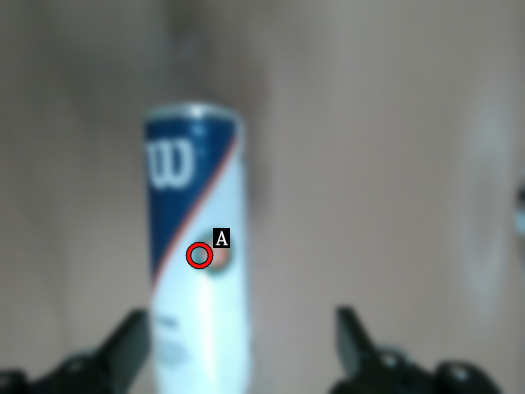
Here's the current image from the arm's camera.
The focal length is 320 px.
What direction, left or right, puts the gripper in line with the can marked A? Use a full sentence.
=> To reach the can marked A, the hand has to go left.
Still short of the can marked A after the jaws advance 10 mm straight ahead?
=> yes
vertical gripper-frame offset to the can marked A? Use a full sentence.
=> The gripper's vertical error to the can marked A, expressed in its own frame, is 24 mm up.
